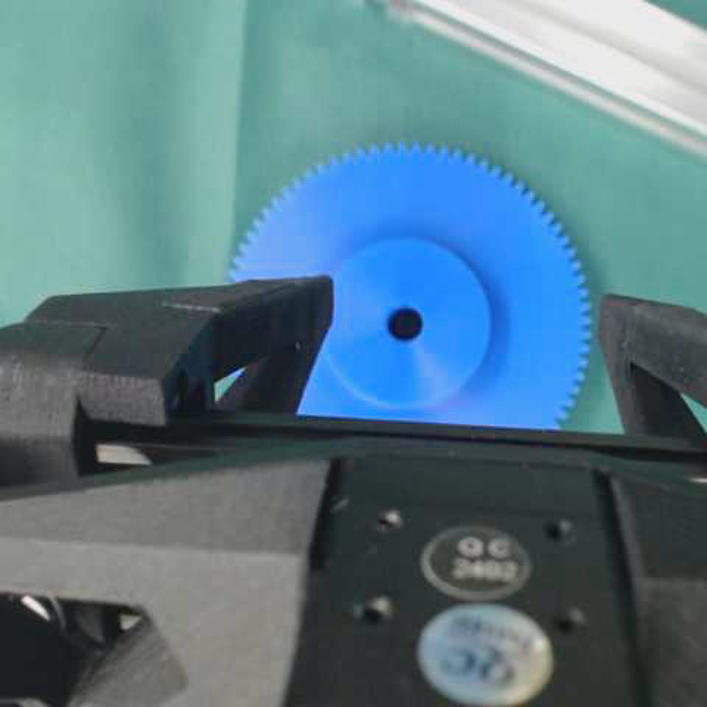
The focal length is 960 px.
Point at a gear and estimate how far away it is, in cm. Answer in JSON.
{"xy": [429, 302], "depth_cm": 28.8}
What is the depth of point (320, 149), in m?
0.295
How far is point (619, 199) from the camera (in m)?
0.290
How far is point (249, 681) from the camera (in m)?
0.079
